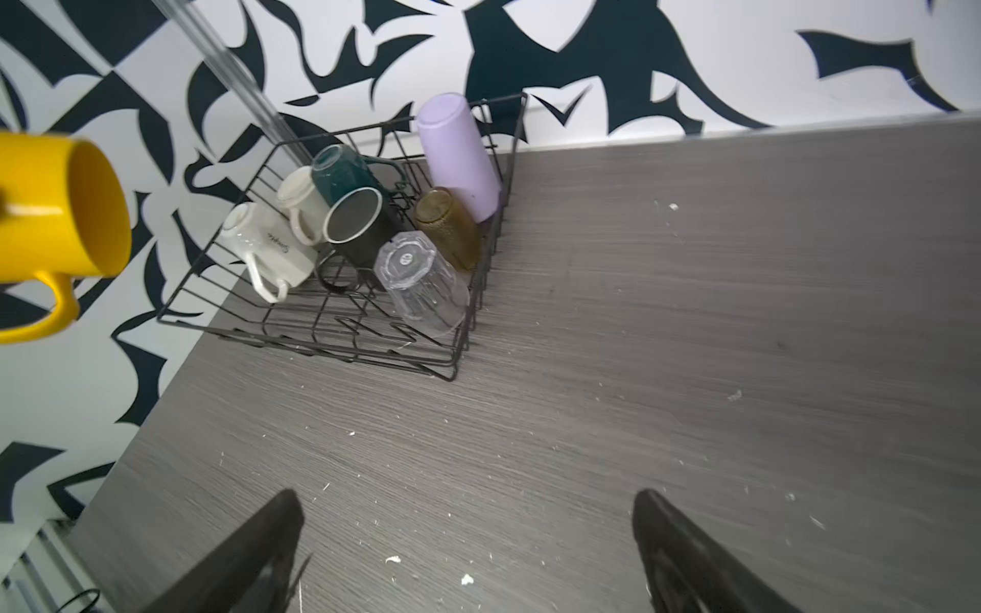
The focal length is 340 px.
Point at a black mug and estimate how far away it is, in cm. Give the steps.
Location: (359, 224)
Edges: (345, 257), (391, 218)
Apparent size = √((391 - 345)² + (257 - 218)²) = 60 px
Actual size ≈ 6.7 cm
Depth = focal length × actual size / apparent size = 340 × 6.7 / 60 = 38.0 cm
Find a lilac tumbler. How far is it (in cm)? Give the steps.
Location: (461, 169)
Edges: (430, 170), (484, 148)
Apparent size = √((484 - 430)² + (170 - 148)²) = 58 px
Actual size ≈ 6.8 cm
Depth = focal length × actual size / apparent size = 340 × 6.8 / 58 = 39.9 cm
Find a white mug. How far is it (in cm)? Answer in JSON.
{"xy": [257, 237], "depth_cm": 46.5}
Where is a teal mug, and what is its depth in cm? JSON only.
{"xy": [339, 169], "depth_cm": 43.9}
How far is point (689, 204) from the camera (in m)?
0.40
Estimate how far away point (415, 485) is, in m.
0.35
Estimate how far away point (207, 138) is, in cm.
63.4
